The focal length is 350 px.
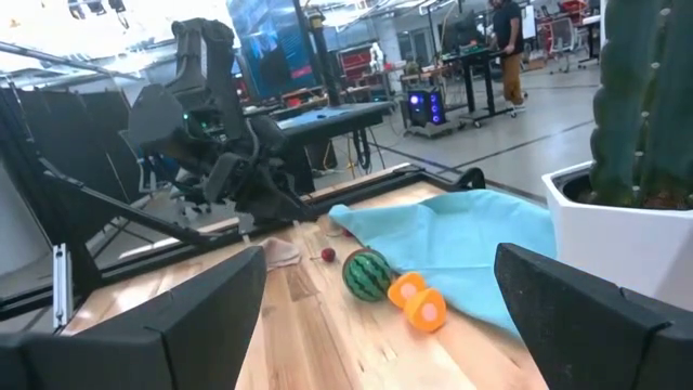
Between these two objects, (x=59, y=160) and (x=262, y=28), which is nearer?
(x=262, y=28)

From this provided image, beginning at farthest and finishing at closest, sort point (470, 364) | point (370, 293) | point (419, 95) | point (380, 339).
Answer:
point (419, 95), point (370, 293), point (380, 339), point (470, 364)

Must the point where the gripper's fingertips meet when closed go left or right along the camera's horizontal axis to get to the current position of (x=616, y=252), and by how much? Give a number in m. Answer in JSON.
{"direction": "right", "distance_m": 0.187}

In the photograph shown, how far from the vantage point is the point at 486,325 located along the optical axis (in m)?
0.362

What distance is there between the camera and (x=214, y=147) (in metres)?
0.444

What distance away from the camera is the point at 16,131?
1.911 feet

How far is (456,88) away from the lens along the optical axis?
5.456 meters

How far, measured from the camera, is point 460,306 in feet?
1.260

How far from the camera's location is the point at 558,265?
8.7cm

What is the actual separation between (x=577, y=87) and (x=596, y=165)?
21.133 feet

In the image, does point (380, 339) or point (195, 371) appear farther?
point (380, 339)

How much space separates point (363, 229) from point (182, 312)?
21.20 inches

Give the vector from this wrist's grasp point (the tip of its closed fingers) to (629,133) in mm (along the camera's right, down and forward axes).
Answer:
(192, -64, 141)

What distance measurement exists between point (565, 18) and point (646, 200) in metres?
6.720

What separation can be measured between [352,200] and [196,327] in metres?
0.728

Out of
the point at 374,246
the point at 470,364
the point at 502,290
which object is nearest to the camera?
the point at 502,290

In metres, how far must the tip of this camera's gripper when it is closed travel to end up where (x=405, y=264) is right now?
0.387

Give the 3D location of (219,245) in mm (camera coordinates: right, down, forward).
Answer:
(-266, 101, 728)

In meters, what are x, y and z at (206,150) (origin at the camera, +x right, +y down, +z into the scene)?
(-0.177, -0.059, 0.438)

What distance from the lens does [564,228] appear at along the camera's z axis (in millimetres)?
283

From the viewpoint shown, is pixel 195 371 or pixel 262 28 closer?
pixel 195 371

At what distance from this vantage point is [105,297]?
25.10 inches

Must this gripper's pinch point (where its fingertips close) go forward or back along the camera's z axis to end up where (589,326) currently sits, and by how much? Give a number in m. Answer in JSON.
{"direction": "back", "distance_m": 0.039}

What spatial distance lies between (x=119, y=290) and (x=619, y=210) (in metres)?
0.761

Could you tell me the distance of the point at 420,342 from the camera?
36.2 centimetres

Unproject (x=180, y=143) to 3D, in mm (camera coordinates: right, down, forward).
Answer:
(-193, -62, 404)

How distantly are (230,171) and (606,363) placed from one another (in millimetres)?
359
